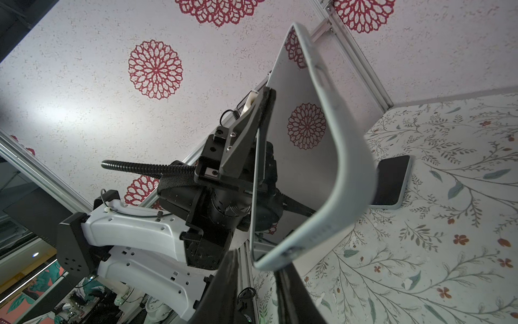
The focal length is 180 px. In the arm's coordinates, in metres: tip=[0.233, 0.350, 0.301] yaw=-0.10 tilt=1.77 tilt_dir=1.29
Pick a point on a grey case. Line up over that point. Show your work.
Grey case: pixel (347, 157)
Where the gripper would land: below the picture
Offset right in the picture ≈ 0.056 m
Offset up in the picture ≈ -0.039 m (measured in the arm's xy plane; from this camera angle, the point appears above the landing spot)
Picture right, in the arm's axes = (cos(yaw), sin(yaw)) = (cos(-0.10), sin(-0.10)) = (0.995, -0.100)
Picture up, in the arm's axes = (-sin(yaw), cos(yaw)) = (0.100, 0.995)
Move = offset right · picture right + offset up · picture up = 0.056 · (0.995, -0.100) + (-0.039) · (0.100, 0.995) = (0.052, -0.044) m
New position = tip + move = (0.233, 0.350) + (0.052, -0.044) = (0.285, 0.306) m
Length of the move = √(0.052² + (-0.044)²) = 0.068 m
Lined up before moving (within 0.02 m)? 0.068 ≥ 0.02, so no
